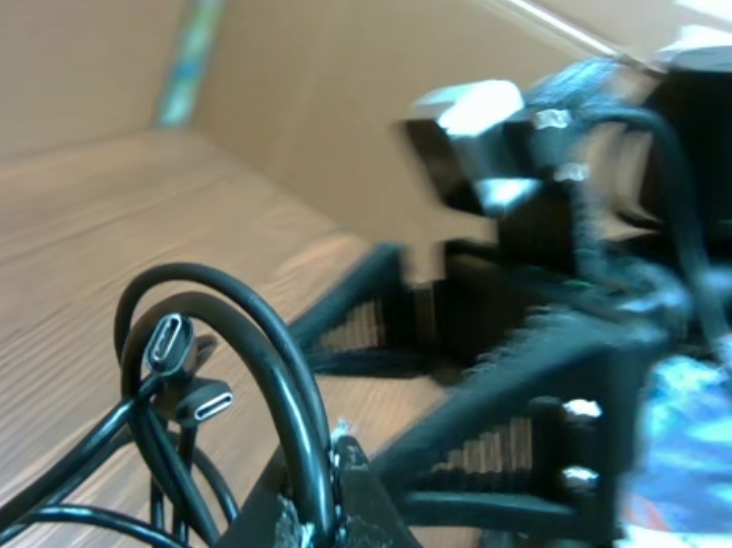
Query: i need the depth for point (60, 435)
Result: ~41.2 cm
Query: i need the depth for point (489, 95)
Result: ~16.5 cm
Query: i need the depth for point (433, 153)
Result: ~18.9 cm
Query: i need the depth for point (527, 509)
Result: ~14.6 cm
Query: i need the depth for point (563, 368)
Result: ~13.8 cm
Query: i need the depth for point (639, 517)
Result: ~99.4 cm
